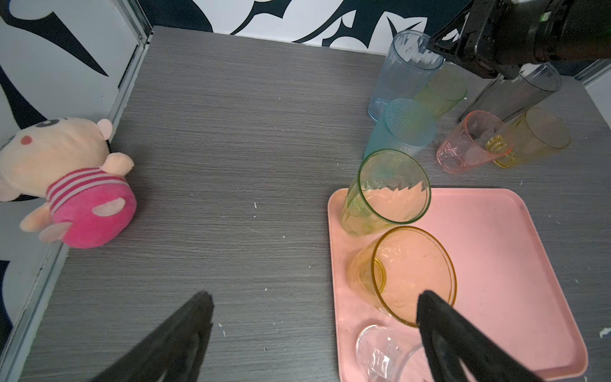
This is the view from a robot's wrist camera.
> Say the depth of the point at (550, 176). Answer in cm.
Close to 45.4 centimetres.
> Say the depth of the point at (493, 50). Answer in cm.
Close to 25.0 centimetres.
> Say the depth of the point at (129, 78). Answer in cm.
Close to 46.7 centimetres.
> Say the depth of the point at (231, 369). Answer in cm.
Close to 26.7 centimetres.
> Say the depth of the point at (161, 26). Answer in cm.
Close to 47.4 centimetres.
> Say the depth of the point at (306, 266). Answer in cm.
Close to 32.3 centimetres.
